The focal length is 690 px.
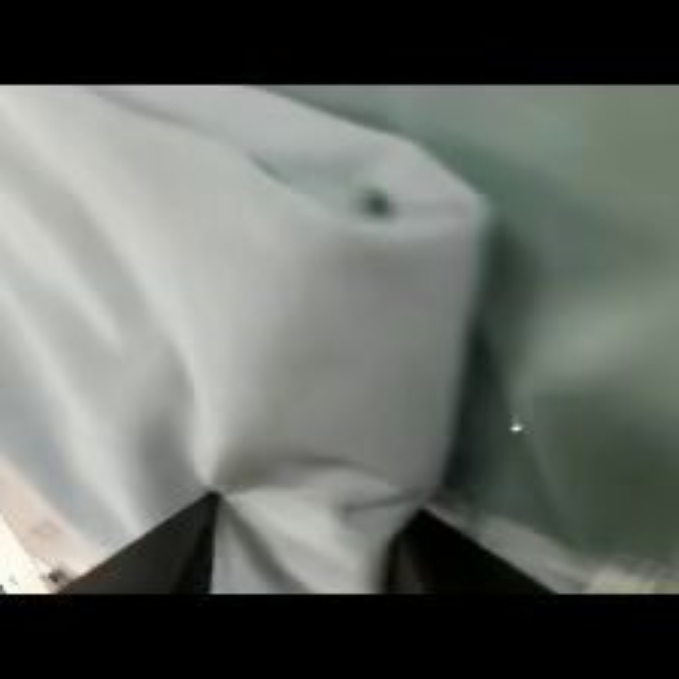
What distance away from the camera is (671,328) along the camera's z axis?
0.10 meters

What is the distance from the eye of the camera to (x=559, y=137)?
0.10m

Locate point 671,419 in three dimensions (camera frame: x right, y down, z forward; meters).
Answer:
(0.059, 0.007, 0.109)

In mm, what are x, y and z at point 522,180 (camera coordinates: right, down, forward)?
(35, -31, 108)

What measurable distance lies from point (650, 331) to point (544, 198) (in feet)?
0.08

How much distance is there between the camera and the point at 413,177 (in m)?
0.12

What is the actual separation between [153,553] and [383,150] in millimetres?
94

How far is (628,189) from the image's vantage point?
3.84 inches

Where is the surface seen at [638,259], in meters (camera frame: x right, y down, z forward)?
(0.050, -0.017, 0.101)

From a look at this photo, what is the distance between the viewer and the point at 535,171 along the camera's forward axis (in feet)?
0.35

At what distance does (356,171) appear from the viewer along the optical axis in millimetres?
129

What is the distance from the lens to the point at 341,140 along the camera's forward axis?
5.09 inches

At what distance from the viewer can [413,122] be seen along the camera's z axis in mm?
119

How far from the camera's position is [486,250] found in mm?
118
